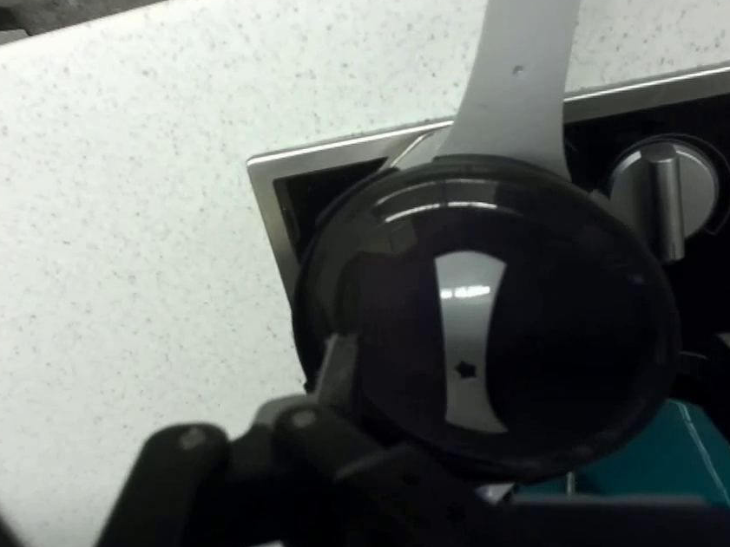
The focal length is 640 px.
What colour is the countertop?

White with grey specks

What's nearer the camera in this picture, the point at (175, 244) or the dark round lid @ (571, 298)?

the dark round lid @ (571, 298)

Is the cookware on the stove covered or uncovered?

It is covered with a lid.

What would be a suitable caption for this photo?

A gripper reaches in beside dark, lidded cookware on a stove with a control knob.

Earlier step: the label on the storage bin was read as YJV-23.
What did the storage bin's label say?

YJV-23

Range to the point at (91, 65)? [centimetres]

27.8 cm

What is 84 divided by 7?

12

Check: the point at (163, 473) nearer than 20 cm to camera? True or false?

true

